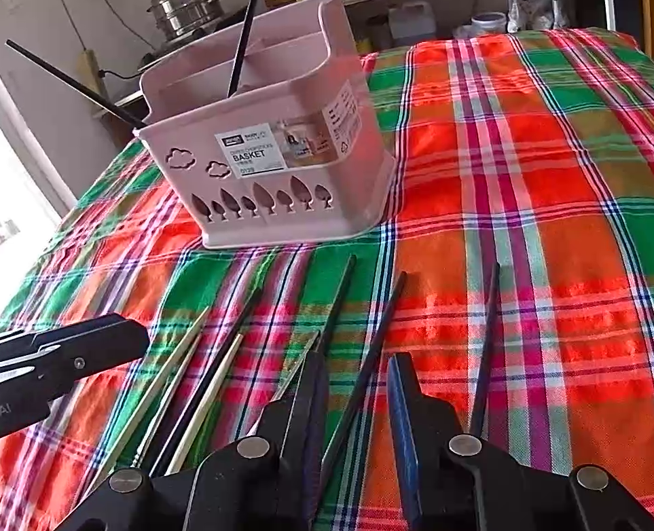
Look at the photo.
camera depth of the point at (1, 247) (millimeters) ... 2893
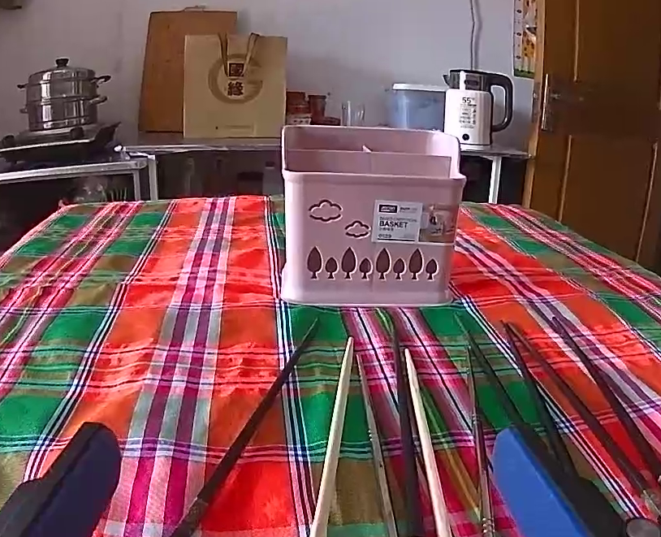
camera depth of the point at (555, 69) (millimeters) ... 1378
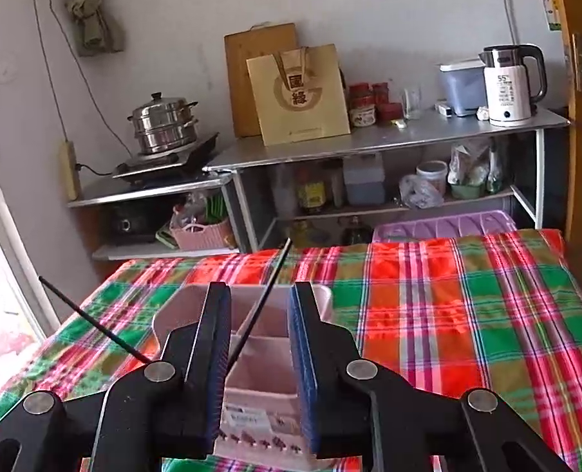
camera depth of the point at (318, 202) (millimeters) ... 1611
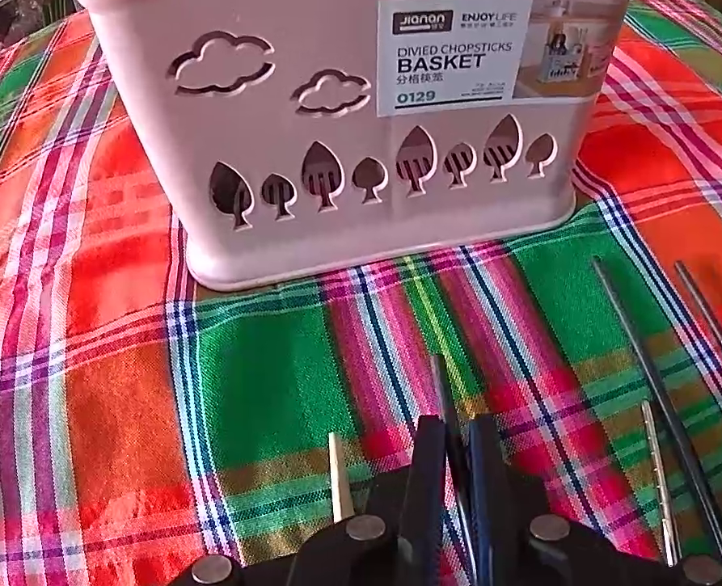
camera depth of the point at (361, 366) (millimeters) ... 146
